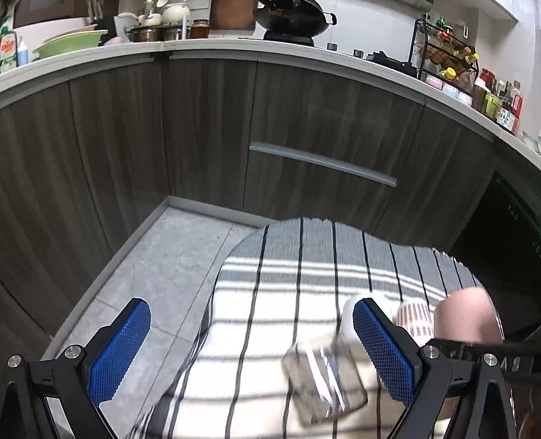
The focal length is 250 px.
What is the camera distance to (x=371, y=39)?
97.3 centimetres

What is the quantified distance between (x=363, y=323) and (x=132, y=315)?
99mm

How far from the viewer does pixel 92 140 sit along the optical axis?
56.0 centimetres

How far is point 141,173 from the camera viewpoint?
0.87m

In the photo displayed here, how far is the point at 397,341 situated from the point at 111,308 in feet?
3.10

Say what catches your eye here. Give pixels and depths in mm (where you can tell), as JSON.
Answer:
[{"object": "red-patterned cup", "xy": [417, 315], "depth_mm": 274}, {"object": "white cup", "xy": [347, 320]}, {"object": "grey floor", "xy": [162, 263], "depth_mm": 934}, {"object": "striped cloth", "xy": [275, 279], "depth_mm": 362}, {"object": "clear ribbed glass", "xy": [325, 383]}]

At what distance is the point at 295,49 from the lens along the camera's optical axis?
650mm

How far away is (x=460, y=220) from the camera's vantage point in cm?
87.3

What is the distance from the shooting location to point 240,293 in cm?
33.2

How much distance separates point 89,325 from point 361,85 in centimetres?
126.1

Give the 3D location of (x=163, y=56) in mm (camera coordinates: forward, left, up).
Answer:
(732, 396, 640)

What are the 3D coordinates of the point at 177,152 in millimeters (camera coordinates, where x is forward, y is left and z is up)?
(992, 400, 297)

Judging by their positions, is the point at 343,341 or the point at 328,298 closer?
the point at 343,341

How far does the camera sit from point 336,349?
0.25 metres

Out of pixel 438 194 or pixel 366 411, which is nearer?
pixel 366 411

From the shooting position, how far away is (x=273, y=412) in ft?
0.68

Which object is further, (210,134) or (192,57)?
(210,134)

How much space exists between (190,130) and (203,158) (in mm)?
134
